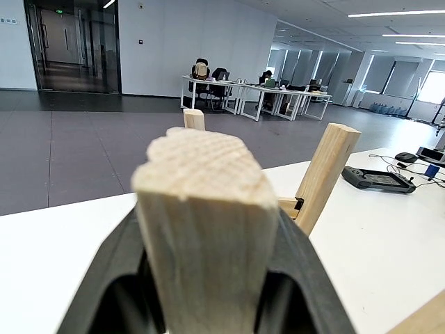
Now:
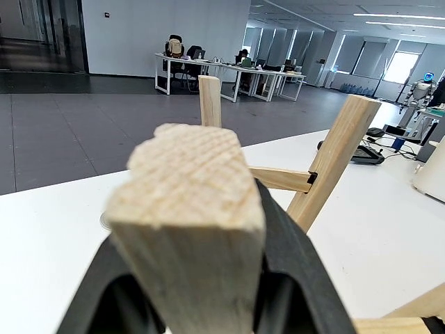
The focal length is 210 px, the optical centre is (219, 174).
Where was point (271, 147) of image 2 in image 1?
[290, 170]
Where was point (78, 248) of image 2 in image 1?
hidden
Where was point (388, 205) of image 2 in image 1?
[419, 241]
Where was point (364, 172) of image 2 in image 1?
[392, 202]
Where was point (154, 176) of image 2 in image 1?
moved
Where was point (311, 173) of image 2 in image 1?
moved
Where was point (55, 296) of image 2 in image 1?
hidden
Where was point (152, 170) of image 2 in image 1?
moved
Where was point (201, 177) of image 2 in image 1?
moved
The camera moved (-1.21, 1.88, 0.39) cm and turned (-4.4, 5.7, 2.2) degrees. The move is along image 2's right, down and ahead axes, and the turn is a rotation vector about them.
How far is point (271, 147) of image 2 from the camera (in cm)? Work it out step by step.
In image 1: (290, 170)
Lens distortion: small
Corrected for the turn = (290, 170) rotated by (4.4, -5.7, -2.2) degrees = (267, 152)
Disparity in y = 152 - 147 = 5 px, too small to triangulate
Depth by eye ≈ 72.5 cm
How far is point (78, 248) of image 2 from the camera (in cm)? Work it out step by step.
In image 1: hidden, so can't triangulate
Depth by eye ≈ 27.7 cm
